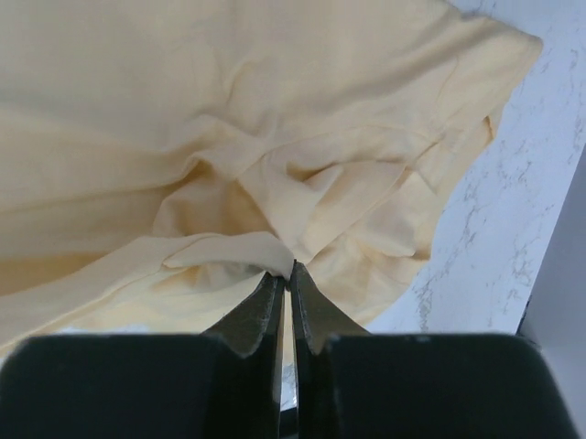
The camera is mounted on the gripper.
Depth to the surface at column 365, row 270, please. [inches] Maybe 12.6 in.
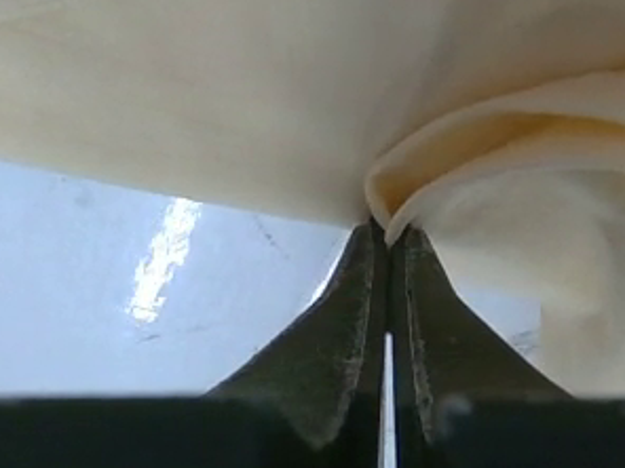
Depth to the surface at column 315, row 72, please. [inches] Maybe 4.9 in.
